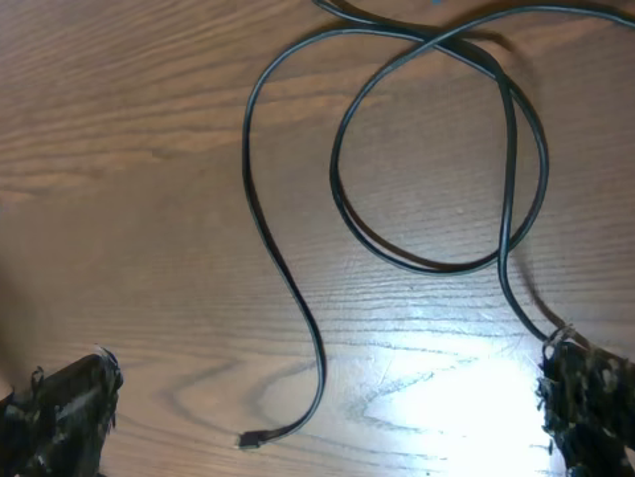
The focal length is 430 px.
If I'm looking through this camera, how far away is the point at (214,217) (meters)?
I'd estimate 0.352 meters.
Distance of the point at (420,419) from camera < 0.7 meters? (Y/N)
Y
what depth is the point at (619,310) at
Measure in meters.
Roughly 0.252 meters from the viewpoint.
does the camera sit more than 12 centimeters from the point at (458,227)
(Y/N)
Y
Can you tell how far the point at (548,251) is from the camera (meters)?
0.261 meters from the camera.
